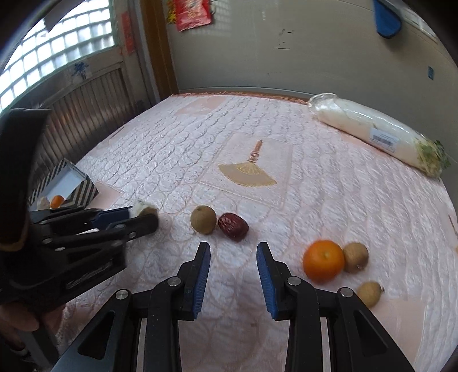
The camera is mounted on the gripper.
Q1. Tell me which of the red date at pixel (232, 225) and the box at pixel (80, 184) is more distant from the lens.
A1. The box

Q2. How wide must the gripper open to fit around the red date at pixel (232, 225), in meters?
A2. ~0.028 m

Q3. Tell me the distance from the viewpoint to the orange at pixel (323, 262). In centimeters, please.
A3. ~10.8 cm

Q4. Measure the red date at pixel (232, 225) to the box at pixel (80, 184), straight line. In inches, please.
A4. ~8.9 in

